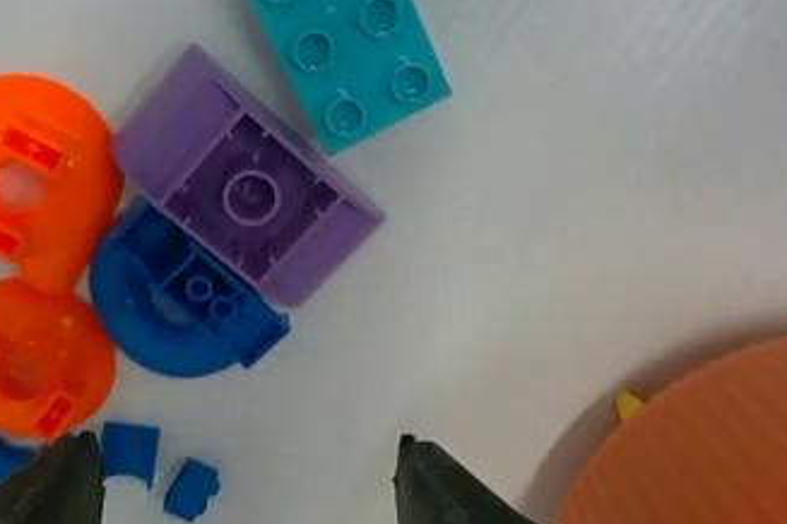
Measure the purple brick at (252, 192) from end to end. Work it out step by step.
Actual span ~ 5.9 cm
Endpoints: (148, 102), (337, 266)
Span in pixels = sqrt((337 - 148)**2 + (266 - 102)**2) = 250 px
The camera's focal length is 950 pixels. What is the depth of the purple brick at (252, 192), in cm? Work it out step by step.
Distance = focal length * actual span / span in pixels = 950 * 5.9 / 250 = 22.4 cm
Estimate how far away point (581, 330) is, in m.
0.257
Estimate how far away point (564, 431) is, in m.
0.271
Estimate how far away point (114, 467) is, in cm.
26.5
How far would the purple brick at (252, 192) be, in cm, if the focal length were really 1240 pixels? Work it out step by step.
Distance = focal length * actual span / span in pixels = 1240 * 5.9 / 250 = 29.3 cm
